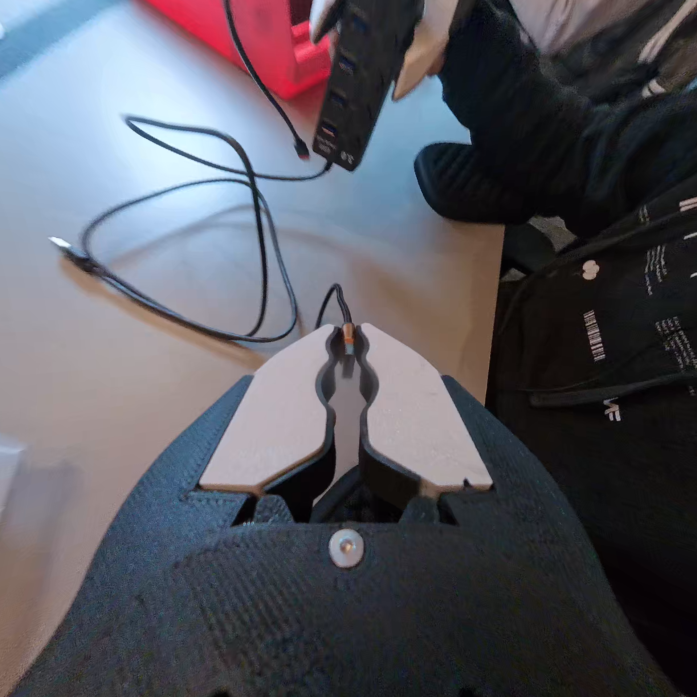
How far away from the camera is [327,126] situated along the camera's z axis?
250mm

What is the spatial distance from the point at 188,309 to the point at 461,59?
15.06 inches

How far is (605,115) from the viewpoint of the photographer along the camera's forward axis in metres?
0.34

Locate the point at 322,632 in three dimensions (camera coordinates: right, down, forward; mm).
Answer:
(-4, 40, 41)

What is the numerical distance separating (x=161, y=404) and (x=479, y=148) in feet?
1.54

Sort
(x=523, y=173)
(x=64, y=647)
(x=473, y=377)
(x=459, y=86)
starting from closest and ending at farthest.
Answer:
(x=64, y=647)
(x=473, y=377)
(x=459, y=86)
(x=523, y=173)

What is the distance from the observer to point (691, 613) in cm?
19.0

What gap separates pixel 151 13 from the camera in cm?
37.5

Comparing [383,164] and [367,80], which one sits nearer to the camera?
[367,80]

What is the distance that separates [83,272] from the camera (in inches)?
9.58

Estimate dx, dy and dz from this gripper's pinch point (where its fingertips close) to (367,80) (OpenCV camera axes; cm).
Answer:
(1.5, -19.5, 7.9)

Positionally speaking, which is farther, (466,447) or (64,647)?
(466,447)

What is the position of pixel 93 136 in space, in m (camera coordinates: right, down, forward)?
(-0.254, -0.211, 0.291)

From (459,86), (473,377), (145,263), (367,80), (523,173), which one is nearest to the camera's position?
(367,80)

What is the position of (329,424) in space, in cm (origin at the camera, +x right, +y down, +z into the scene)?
(-0.5, 2.0, 7.8)

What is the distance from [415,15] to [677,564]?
15.57 inches

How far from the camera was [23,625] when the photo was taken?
0.17 meters

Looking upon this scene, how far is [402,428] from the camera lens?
0.253 feet

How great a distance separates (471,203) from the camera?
37.4cm

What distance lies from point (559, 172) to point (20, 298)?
56.2 centimetres

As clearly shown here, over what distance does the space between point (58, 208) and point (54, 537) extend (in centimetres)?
26.2

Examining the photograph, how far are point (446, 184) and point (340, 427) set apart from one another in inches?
13.07

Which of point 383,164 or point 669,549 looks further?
point 383,164

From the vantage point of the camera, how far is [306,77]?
0.37 metres

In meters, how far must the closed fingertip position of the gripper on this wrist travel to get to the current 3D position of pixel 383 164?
0.34

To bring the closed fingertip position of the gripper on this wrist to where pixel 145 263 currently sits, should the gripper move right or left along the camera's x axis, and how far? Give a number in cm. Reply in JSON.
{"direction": "left", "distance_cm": 18.0}

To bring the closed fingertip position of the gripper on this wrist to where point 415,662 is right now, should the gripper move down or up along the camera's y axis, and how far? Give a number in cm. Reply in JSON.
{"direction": "down", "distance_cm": 5.0}
